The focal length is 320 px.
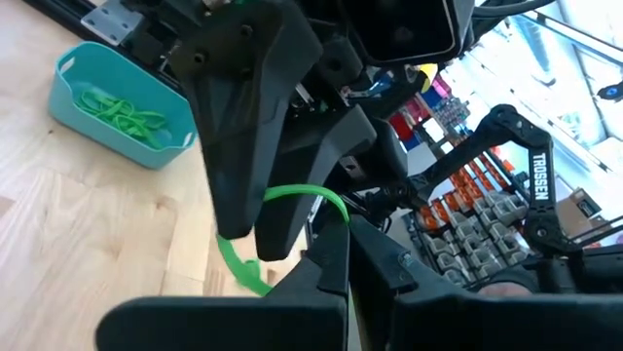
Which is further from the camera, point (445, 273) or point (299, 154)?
point (445, 273)

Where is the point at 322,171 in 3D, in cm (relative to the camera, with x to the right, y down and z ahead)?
(0.4, -0.3, 13.9)

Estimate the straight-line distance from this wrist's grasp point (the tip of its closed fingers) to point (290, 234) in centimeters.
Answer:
2.1

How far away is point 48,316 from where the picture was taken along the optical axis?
0.240m

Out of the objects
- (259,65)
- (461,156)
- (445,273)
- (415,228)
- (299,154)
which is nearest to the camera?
(259,65)

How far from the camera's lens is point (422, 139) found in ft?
12.971

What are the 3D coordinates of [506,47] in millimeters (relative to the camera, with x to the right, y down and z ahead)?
(2575, -1756, 4179)

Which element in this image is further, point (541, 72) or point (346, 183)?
point (541, 72)

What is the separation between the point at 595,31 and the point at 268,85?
486.0cm

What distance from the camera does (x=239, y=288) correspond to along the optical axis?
0.390 metres

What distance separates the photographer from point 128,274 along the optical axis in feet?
0.989

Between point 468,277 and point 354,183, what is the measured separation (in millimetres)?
3299

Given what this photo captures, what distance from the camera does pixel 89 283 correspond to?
0.895 ft

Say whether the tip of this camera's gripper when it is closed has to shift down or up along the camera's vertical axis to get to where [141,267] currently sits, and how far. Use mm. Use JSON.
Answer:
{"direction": "down", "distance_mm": 70}

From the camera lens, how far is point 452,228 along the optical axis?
3402 millimetres

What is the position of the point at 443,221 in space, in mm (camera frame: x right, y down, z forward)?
(1441, 479, 3510)

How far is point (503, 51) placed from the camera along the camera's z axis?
4200 millimetres

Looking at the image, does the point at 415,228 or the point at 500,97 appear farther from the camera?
the point at 500,97

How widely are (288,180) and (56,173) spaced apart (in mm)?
298

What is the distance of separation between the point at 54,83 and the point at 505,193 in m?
3.714

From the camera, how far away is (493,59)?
4.277 metres

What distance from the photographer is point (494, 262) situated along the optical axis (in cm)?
295.8

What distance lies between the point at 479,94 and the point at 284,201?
4871 millimetres

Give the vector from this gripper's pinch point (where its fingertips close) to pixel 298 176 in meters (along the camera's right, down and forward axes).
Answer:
(-0.017, -0.020, 0.025)

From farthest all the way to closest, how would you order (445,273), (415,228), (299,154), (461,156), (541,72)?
(541,72)
(415,228)
(445,273)
(461,156)
(299,154)

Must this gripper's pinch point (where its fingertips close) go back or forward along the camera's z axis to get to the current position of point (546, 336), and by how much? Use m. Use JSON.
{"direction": "back", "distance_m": 0.074}

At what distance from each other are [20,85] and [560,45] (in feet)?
16.803
